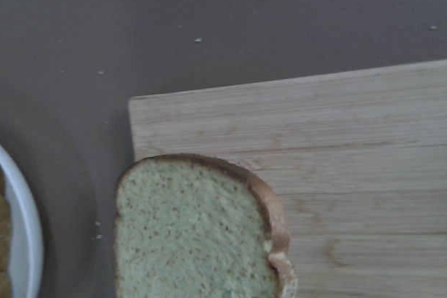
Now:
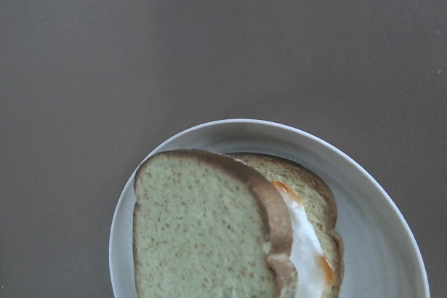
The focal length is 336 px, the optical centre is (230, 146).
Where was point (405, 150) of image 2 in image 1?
[47, 130]
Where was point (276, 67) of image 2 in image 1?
out of view
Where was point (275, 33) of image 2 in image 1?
out of view
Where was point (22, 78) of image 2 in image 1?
out of view
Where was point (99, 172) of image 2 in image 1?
out of view
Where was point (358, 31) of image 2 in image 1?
[15, 37]
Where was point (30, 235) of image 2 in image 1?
out of view
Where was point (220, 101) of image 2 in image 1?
out of view
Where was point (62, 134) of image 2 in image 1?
out of view
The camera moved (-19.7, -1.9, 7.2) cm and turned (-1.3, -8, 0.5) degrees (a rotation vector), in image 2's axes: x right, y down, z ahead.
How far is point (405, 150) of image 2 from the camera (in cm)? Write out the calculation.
Same point in image 1: (47, 130)
Lens distortion: small
With the camera's turn undone = (47, 130) rotated by (1.3, 8, -0.5) degrees = (104, 125)
Disparity in x = 104 − 405 = -301 px
Pixels from centre = 104 − 230 = -126 px
Depth = (focal length × move right − pixels from centre × move ahead) ÷ disparity = (336 × (-19.7) − (-126) × 7.2) ÷ (-301) = (-6619.2 − (-907.2)) ÷ (-301) = -5712 ÷ (-301) = 19.0 cm
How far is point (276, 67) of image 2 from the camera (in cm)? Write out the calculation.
Same point in image 1: out of view, so can't triangulate
Estimated depth ≈ 21.1 cm
